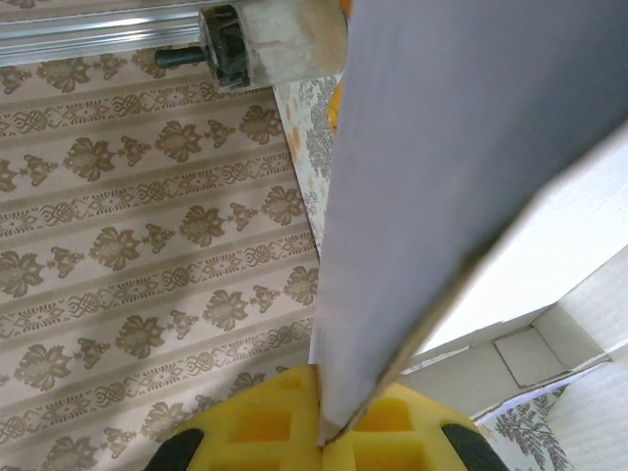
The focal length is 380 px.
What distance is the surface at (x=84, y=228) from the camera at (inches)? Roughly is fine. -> Roughly 23 inches
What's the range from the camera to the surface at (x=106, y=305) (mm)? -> Roughly 576 millimetres
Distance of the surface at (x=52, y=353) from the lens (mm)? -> Roughly 554 millimetres
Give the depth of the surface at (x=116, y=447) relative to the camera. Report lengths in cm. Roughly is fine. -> Roughly 57 centimetres
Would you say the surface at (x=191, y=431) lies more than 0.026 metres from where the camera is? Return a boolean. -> True
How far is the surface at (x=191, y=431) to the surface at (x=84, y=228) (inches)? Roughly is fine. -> Roughly 24 inches
